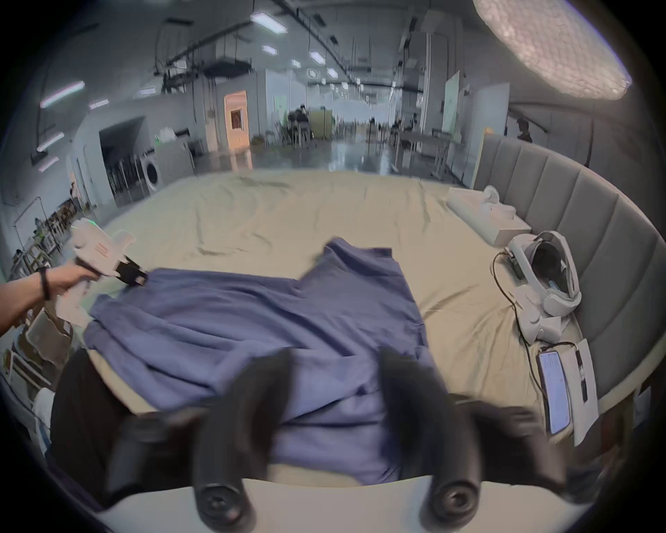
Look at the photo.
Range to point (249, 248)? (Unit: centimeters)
About 40.8 cm.
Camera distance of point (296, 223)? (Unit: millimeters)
Estimated at 494 mm.
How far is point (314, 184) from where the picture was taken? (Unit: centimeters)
Looks like 74.5 cm.
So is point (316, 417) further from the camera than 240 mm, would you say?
no
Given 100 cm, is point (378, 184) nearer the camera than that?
yes
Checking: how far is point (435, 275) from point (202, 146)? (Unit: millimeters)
About 8341 mm.
